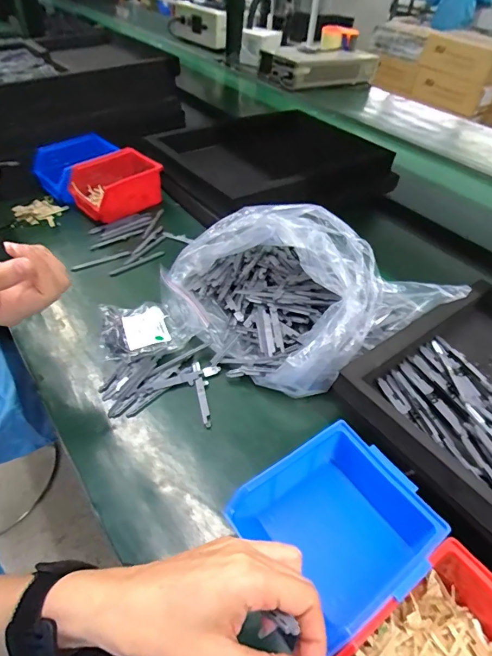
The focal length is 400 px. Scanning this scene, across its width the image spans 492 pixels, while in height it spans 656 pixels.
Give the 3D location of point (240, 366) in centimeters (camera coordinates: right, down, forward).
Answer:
(-0.6, 4.7, 47.6)

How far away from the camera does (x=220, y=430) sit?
441mm

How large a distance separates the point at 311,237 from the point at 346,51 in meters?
1.39

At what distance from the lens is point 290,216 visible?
1.498 feet

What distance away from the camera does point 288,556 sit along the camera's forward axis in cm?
25.5

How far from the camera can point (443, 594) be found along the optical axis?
32.4 cm

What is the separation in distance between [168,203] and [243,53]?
108.3 cm

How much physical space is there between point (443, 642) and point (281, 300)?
1.144 ft

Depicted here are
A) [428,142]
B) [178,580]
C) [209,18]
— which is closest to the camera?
[178,580]

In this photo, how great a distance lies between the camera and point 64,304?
1.867 ft

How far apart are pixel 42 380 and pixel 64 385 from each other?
3.0 centimetres

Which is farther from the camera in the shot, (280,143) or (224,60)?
(224,60)

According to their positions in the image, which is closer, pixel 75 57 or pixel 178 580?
pixel 178 580

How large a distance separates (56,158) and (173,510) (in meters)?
0.71

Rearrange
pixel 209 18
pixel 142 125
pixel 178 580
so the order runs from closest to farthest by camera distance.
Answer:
pixel 178 580 < pixel 142 125 < pixel 209 18

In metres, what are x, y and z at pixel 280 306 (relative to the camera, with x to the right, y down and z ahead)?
(0.043, -0.027, 0.496)

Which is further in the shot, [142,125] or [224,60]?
[224,60]

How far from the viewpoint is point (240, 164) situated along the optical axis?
35.82 inches

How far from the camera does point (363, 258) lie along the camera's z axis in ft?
1.44

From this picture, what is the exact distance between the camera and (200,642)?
201 mm

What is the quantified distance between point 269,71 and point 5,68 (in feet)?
3.15

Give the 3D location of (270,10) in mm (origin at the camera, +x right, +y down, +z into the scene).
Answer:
(98, -1289, 1610)

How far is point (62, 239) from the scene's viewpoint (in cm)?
68.2
